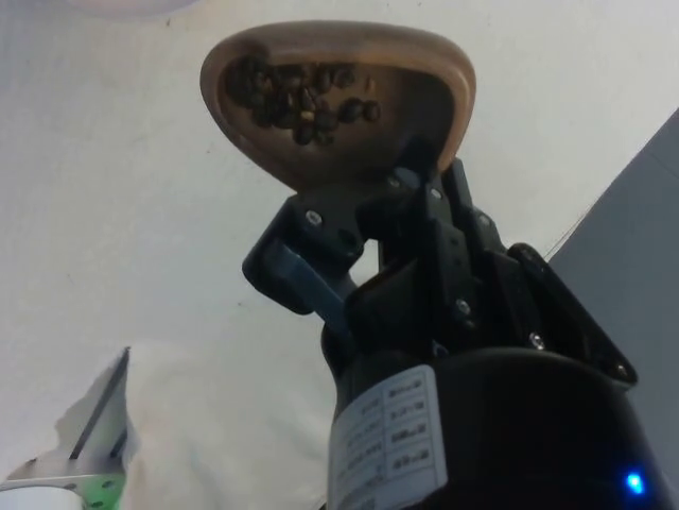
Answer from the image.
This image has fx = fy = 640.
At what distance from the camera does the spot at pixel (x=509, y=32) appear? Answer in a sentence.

In this image, the depth of the spot at pixel (x=509, y=32) is roughly 0.502 m.

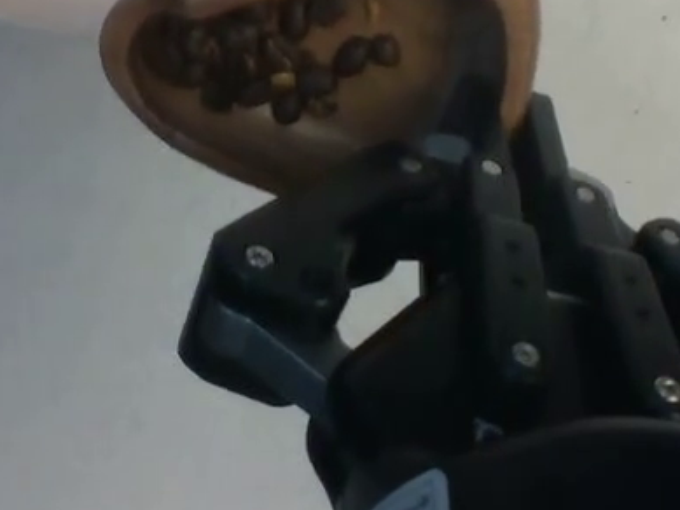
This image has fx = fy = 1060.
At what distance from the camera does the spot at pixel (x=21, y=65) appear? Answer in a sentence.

In this image, the depth of the spot at pixel (x=21, y=65) is roughly 0.432 m.

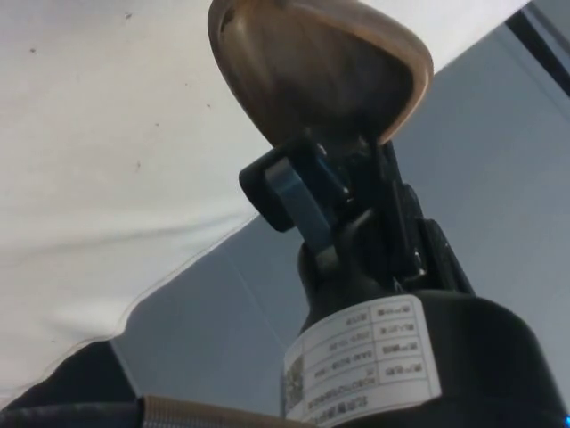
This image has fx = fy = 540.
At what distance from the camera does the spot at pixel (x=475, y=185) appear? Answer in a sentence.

In this image, the depth of the spot at pixel (x=475, y=185) is roughly 0.983 m.

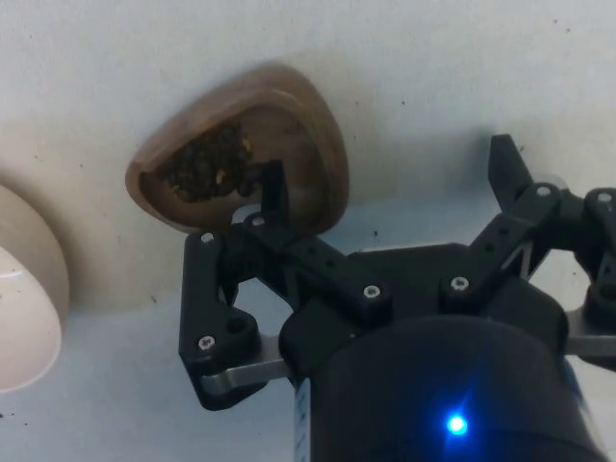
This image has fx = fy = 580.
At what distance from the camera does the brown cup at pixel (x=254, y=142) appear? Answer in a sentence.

In this image, the depth of the brown cup at pixel (x=254, y=142) is roughly 0.252 m.

